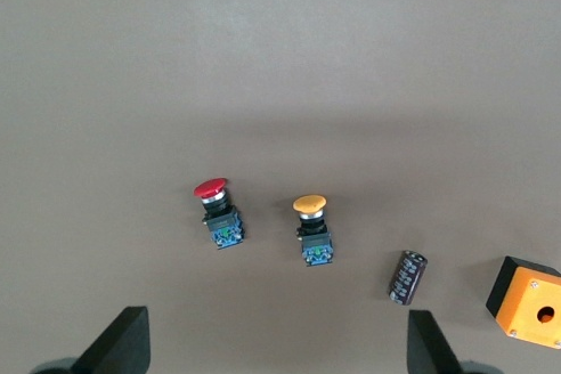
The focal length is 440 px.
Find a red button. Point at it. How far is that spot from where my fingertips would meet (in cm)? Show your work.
Where the fingertips would meet: at (282, 321), depth ≈ 16.4 cm
Red button: at (211, 187), depth ≈ 51.0 cm
Ahead = object depth − fingertip depth = 51.0 − 16.4 = 34.6 cm
Right of the fingertips ≈ -10.5 cm
Down from the fingertips ≈ -2.8 cm
Straight-line distance = √(ahead² + right² + down²) = √(34.6² + (-10.5)² + (-2.8)²) = 36.3 cm
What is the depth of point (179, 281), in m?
0.561
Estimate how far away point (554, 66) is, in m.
0.512
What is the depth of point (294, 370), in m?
0.593
